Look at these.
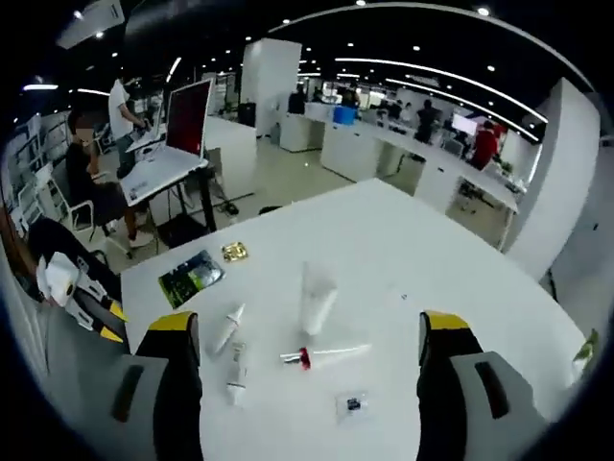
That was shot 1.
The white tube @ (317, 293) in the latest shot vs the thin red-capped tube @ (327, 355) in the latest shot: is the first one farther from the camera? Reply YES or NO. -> NO.
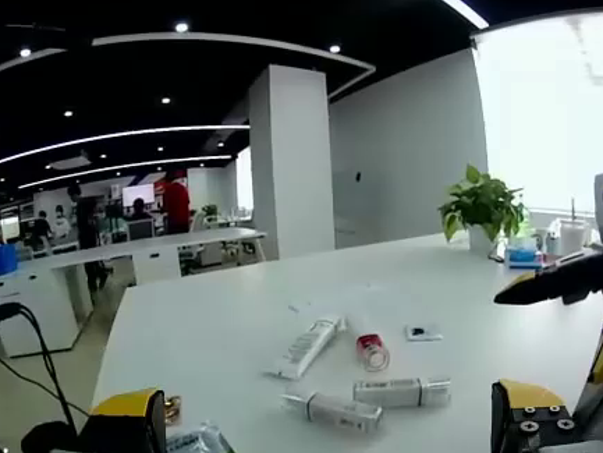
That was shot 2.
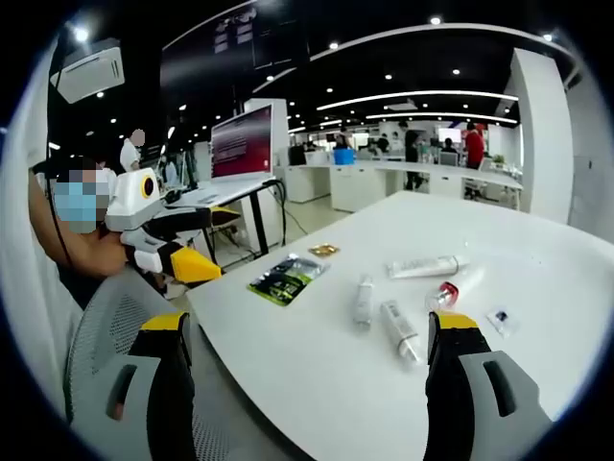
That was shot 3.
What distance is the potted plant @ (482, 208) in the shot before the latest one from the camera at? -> About 1031 mm.
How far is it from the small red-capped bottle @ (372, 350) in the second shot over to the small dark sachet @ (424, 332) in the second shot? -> About 141 mm.
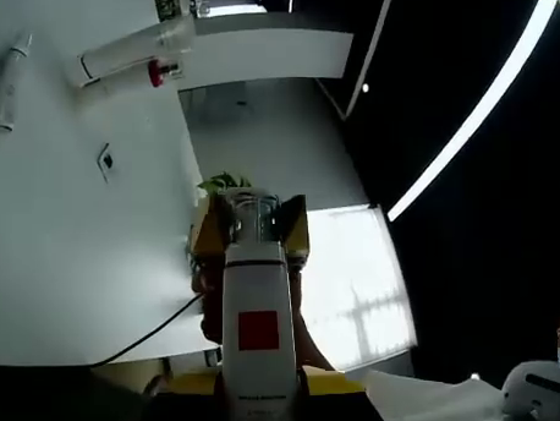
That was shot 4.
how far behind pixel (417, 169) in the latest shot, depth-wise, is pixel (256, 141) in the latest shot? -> About 531 mm.
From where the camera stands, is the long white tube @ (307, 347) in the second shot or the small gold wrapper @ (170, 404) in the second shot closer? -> The small gold wrapper.
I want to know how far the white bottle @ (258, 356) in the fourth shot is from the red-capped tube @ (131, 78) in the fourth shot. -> About 356 mm.
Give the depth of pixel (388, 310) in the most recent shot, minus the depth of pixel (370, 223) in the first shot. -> 1867 mm.
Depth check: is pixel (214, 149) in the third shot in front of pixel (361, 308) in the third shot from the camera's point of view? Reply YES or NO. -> NO.
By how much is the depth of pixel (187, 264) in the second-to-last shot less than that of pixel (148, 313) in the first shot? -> 159 mm.
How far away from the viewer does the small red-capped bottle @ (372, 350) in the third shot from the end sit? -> About 399 mm.
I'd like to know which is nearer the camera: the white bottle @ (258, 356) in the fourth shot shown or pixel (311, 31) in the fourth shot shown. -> The white bottle @ (258, 356) in the fourth shot shown.
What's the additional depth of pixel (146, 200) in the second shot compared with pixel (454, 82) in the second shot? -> About 1949 mm.
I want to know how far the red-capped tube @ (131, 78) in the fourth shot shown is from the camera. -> About 273 mm.
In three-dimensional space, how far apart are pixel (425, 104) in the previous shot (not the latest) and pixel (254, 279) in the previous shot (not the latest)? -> About 6340 mm.
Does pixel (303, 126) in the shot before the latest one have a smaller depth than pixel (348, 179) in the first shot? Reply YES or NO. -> NO.
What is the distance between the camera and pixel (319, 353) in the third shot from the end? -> About 449 mm.
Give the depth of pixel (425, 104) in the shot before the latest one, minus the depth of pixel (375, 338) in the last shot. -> 1919 mm.
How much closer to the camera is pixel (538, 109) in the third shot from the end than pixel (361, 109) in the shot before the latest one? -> 3064 mm.
